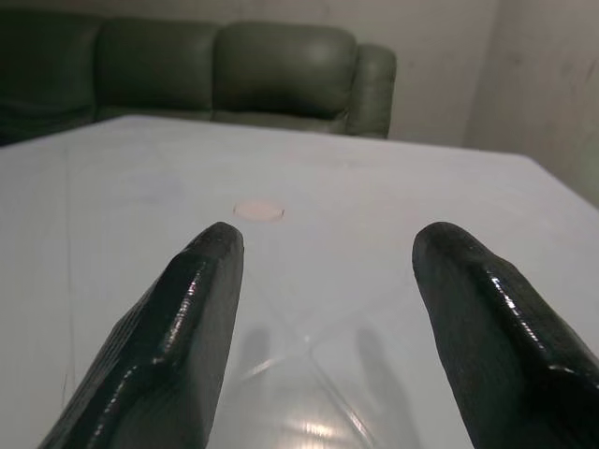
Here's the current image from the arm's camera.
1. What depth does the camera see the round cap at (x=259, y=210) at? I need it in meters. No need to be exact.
That's 0.37 meters.
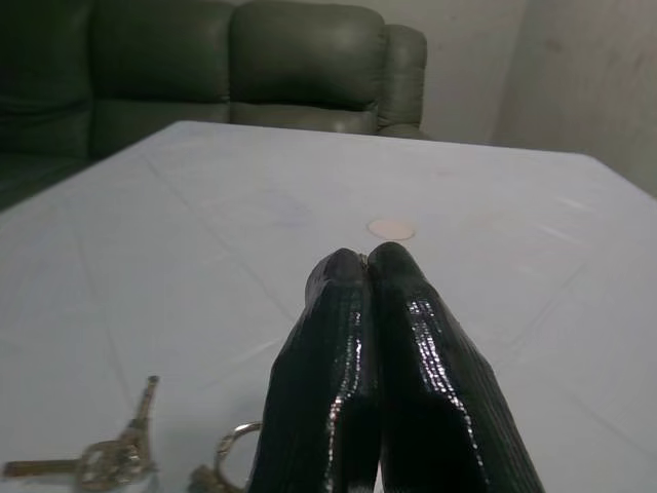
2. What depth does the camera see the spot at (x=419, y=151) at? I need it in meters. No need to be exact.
That's 0.82 meters.
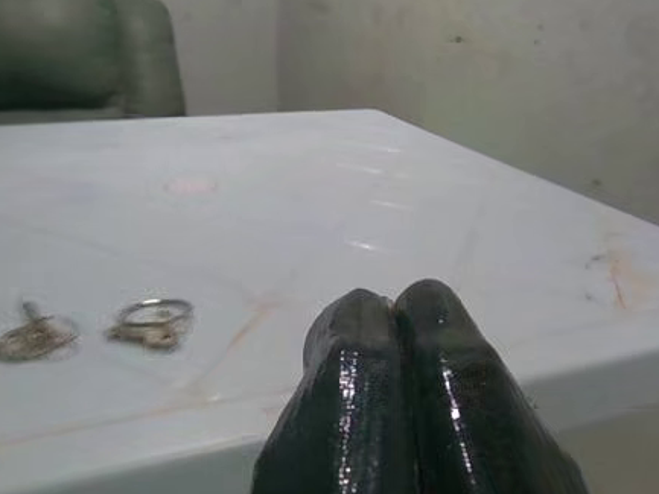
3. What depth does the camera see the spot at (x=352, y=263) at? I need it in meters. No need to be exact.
That's 0.45 meters.
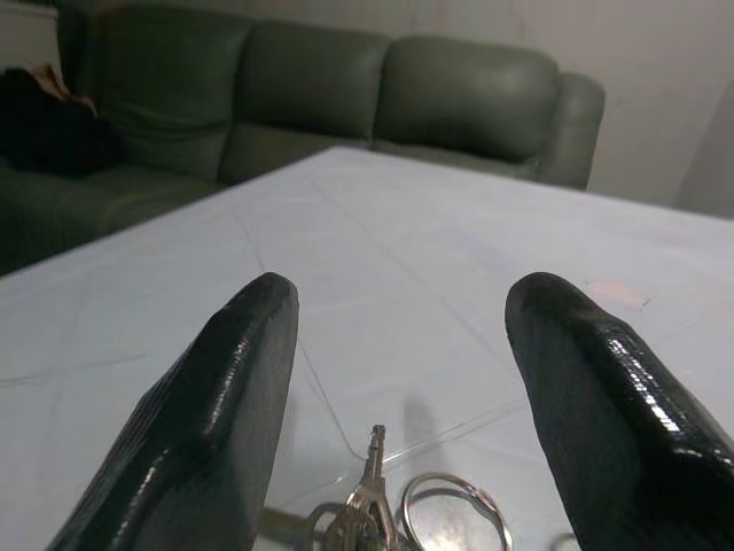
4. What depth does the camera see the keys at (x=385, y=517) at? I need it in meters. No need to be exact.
That's 0.17 meters.
